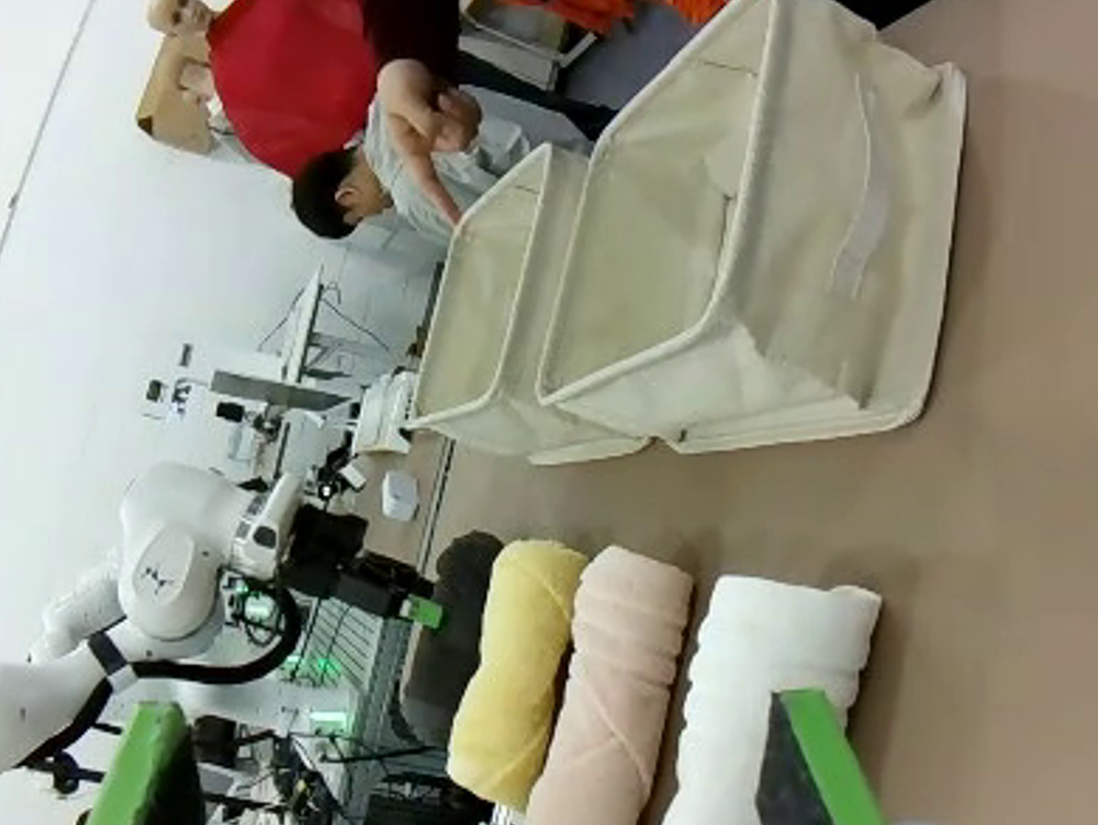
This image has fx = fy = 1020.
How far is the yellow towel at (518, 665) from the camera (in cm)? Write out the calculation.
Real span ≈ 21.4 cm
Opposite edges: (485, 798), (549, 541)
Apparent span = √((549 − 485)² + (798 − 541)²) = 265 px
Distance = focal length × real span ÷ apparent span = 1020 × 21.4 ÷ 265 = 82.4 cm
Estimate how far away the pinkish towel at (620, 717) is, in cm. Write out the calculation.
Real span ≈ 6.4 cm
Opposite edges: (565, 705), (661, 727)
Apparent span = √((661 − 565)² + (727 − 705)²) = 98 px
Distance = focal length × real span ÷ apparent span = 1020 × 6.4 ÷ 98 = 66.6 cm
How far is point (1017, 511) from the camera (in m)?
0.421
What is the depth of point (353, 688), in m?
2.224
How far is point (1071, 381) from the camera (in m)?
0.406
